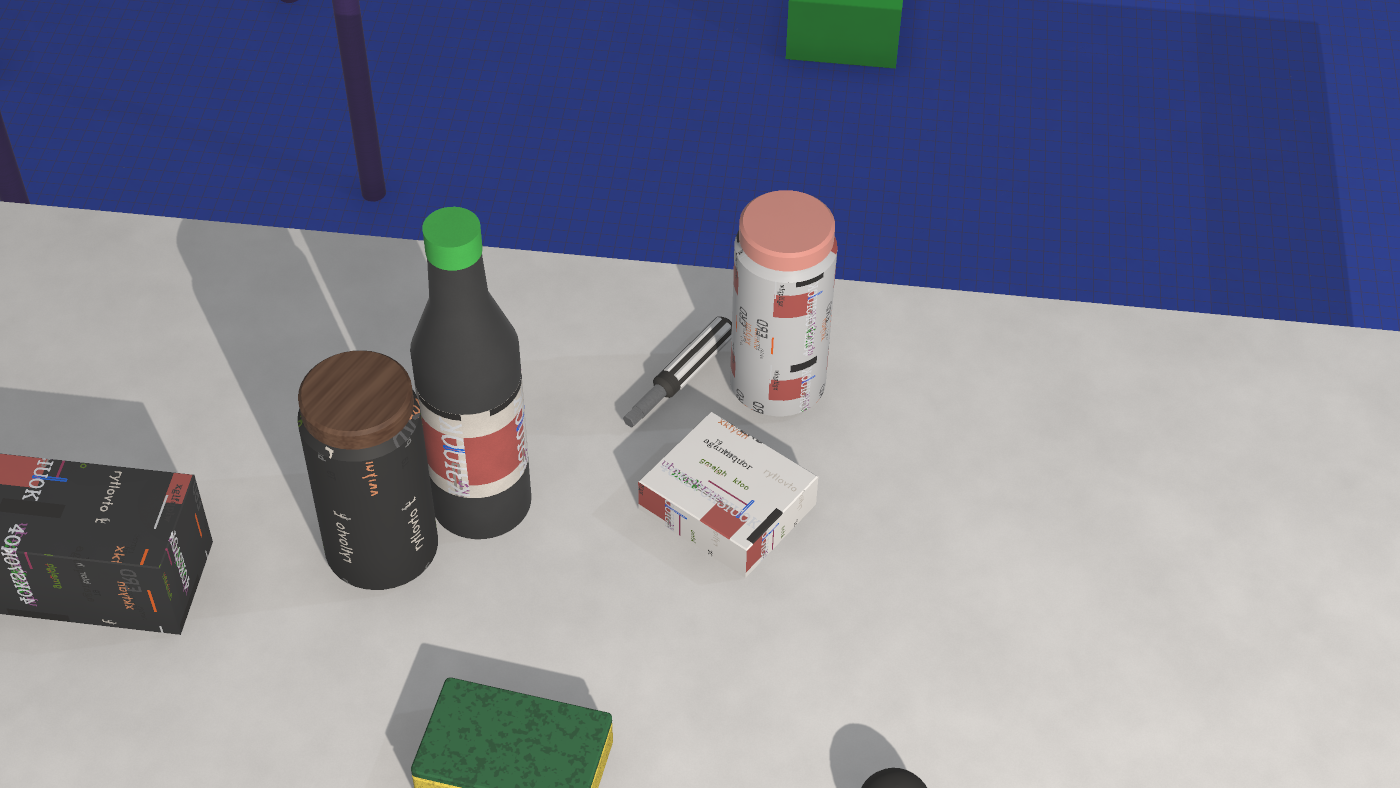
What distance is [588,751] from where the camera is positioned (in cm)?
112.3

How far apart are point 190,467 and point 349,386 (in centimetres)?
19.7

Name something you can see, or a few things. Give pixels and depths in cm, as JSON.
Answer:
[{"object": "box", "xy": [727, 493], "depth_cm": 123.7}]

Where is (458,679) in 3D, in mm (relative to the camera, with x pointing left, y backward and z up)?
(132, -1151, -156)

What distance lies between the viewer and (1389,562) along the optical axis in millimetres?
1244

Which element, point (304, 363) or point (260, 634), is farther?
point (304, 363)

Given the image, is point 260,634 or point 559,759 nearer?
point 559,759

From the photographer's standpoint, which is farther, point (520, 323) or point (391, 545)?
point (520, 323)

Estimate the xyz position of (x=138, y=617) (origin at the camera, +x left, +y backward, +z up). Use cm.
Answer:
(31.8, -119.2, -12.7)

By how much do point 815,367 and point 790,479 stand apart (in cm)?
7.9

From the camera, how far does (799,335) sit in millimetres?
1250

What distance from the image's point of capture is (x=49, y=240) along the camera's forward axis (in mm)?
1405

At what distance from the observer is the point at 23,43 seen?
8.463ft

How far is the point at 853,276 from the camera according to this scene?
2.34 meters

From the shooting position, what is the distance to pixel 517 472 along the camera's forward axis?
1.22 metres

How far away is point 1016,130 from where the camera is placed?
8.192ft

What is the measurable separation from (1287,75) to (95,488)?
179.3 centimetres

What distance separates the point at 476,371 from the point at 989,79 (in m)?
1.54
